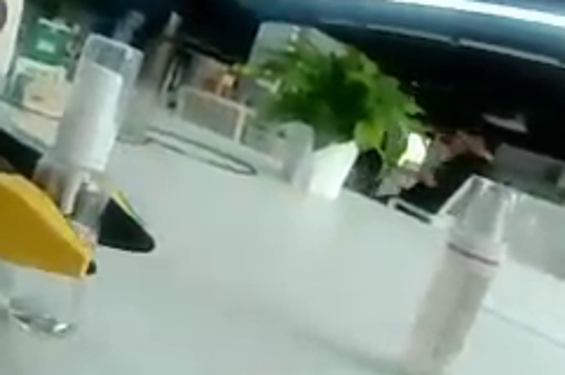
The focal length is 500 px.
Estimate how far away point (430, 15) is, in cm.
496.7
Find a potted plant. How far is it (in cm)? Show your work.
Location: (343, 94)
Opposite edges: (303, 43), (363, 149)
Span in the image = sqrt((363 - 303)^2 + (149 - 43)^2) = 122 px
Actual span ≈ 25.4 cm
Distance = focal length * actual span / span in the image = 500 * 25.4 / 122 = 104.1 cm
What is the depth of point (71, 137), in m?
0.173
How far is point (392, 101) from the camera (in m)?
1.000
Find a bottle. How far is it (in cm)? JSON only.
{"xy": [479, 235], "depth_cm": 26.0}
